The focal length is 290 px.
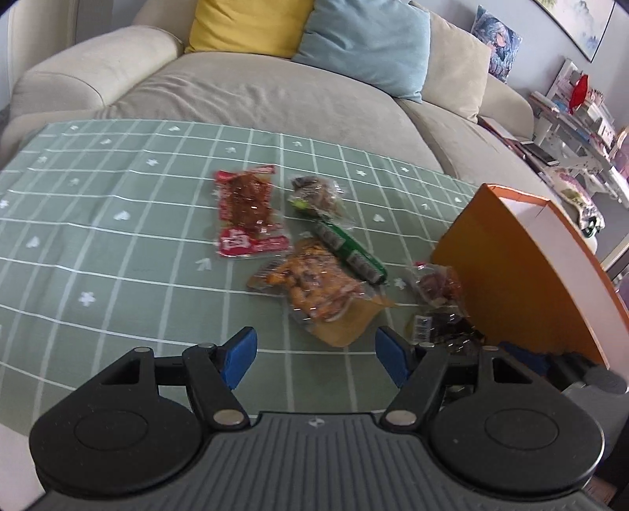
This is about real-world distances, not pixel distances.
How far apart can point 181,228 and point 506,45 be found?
163.6 cm

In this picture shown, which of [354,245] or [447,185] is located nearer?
[354,245]

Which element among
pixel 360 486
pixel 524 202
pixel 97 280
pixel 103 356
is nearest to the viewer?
pixel 360 486

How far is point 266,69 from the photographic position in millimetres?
631

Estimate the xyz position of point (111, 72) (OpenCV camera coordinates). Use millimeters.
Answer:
(-449, -417, 421)

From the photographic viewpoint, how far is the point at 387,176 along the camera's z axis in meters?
0.431

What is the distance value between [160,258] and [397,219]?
279mm

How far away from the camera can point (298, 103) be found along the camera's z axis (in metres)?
0.527

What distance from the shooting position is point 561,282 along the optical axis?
179mm

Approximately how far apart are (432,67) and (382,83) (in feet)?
0.847

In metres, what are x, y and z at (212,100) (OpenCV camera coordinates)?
(-0.193, -0.301, 0.459)

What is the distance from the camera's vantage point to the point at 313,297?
0.733ft

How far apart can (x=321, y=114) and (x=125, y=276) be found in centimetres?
47.1

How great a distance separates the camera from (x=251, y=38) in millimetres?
719

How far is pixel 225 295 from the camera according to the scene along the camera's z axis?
0.740ft

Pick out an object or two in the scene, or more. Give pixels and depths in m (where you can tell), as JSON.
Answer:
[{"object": "green sausage stick", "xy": [350, 248], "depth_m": 0.271}, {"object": "brown clear packet", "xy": [317, 192]}, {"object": "orange packet", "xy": [318, 291], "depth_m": 0.226}, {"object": "red packet", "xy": [245, 210], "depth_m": 0.278}, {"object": "green checked cloth", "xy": [98, 236], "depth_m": 0.218}]

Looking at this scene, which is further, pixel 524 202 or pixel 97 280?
pixel 524 202

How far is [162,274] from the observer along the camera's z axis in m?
0.219
